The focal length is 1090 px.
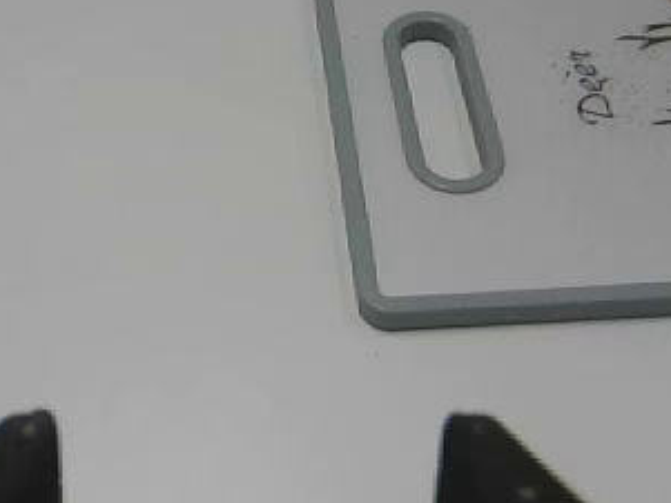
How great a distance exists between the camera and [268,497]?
367mm

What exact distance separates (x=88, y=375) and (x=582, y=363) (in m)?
0.177

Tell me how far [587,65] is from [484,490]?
16.22 inches

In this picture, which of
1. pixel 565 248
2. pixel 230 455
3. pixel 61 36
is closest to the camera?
pixel 230 455

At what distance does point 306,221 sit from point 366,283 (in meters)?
0.044

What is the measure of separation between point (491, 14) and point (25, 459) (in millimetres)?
440

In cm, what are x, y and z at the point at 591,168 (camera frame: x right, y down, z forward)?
(10.2, -3.4, 45.1)

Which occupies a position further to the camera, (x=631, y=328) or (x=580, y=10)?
(x=580, y=10)

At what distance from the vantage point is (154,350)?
1.313ft

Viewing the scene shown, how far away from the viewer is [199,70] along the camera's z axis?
49.3 centimetres

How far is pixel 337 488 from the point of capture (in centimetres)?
37.0

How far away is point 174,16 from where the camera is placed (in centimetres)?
51.6

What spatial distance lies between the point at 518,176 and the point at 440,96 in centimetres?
5.8

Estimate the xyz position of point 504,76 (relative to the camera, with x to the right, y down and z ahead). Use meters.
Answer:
(0.073, -0.076, 0.484)

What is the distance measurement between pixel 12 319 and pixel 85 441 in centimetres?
6.2

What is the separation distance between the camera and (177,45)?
1.653 feet

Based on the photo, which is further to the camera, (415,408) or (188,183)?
(188,183)

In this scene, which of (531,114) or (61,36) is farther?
(61,36)

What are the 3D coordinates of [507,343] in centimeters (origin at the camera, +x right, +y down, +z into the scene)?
(6.2, 3.3, 40.7)

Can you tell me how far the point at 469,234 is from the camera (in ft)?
1.406

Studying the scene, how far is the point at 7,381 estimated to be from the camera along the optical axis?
390 mm

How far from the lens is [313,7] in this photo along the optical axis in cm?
52.0

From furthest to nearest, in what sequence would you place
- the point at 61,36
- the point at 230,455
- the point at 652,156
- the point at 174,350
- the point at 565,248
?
1. the point at 61,36
2. the point at 652,156
3. the point at 565,248
4. the point at 174,350
5. the point at 230,455
